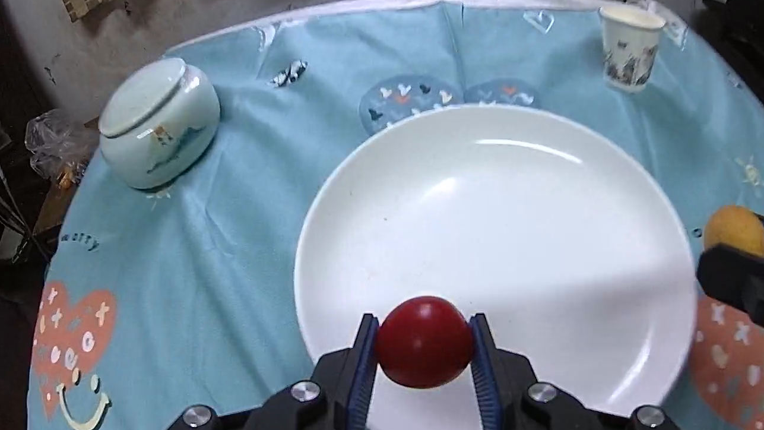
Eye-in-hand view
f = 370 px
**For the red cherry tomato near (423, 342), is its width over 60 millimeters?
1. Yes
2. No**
2

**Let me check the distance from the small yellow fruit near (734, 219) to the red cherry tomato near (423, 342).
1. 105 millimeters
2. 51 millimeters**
1

